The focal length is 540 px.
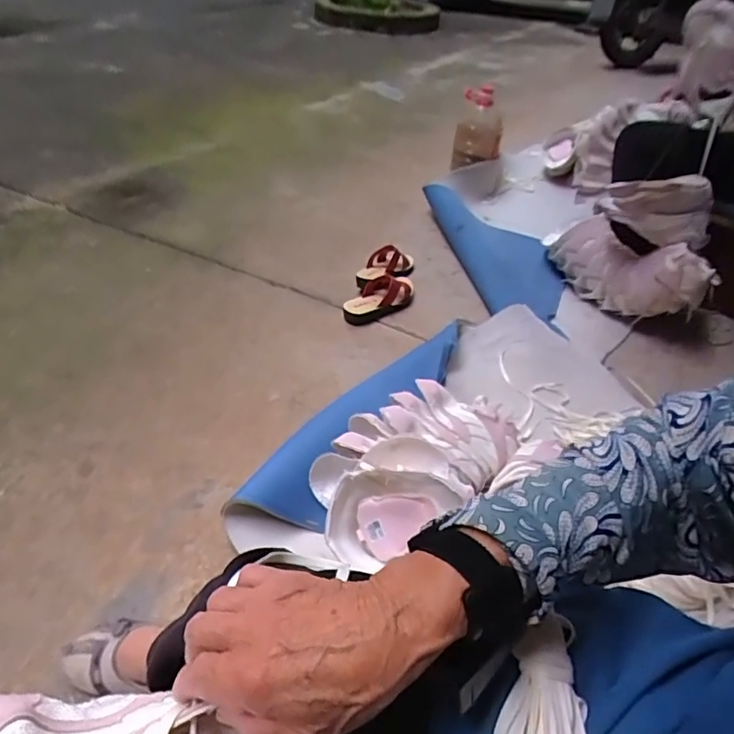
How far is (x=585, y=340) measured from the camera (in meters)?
1.348

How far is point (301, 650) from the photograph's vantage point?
0.866ft

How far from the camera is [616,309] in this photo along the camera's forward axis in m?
1.434

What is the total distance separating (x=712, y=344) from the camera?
4.546 ft

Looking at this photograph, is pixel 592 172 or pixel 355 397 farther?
pixel 592 172

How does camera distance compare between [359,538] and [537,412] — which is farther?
[537,412]

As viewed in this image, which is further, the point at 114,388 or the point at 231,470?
the point at 114,388

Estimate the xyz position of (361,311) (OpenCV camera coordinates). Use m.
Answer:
(-0.015, -0.139, 1.365)

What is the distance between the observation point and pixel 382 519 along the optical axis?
2.413 feet

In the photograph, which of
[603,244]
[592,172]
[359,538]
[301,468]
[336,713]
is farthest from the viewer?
[592,172]

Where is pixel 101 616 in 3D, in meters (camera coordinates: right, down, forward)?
(-0.371, 0.349, 0.756)

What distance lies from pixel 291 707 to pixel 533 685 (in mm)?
157

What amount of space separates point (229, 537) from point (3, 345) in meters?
0.751

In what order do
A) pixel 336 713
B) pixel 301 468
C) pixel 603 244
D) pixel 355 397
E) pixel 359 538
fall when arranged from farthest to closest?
pixel 603 244 > pixel 355 397 > pixel 301 468 > pixel 359 538 > pixel 336 713

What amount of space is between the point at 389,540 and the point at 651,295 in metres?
1.004

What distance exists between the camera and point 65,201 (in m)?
1.931

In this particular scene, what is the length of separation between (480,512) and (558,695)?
0.124 metres

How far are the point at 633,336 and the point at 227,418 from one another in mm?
1043

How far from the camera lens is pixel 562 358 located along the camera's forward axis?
1.258 meters

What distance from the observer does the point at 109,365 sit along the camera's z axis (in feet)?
3.921

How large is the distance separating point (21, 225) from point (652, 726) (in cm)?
202.0

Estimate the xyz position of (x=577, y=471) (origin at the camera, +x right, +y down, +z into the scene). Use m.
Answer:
(0.124, 0.062, 0.319)

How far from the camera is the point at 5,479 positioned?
93.1cm
